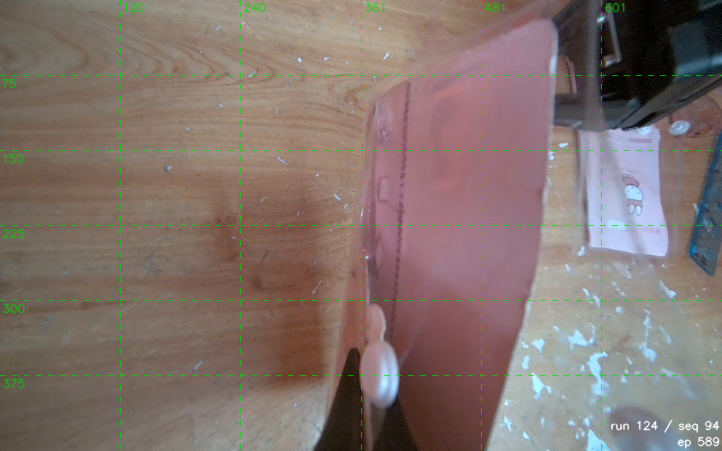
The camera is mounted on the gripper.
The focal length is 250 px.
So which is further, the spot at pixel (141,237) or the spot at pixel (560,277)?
spot at pixel (560,277)
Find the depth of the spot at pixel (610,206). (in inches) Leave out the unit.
8.1
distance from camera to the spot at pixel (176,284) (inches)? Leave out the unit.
5.2
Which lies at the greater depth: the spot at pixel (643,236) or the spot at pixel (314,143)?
spot at pixel (643,236)
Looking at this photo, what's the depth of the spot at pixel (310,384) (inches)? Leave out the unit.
5.4
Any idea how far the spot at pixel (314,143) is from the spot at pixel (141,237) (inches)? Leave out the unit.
4.2
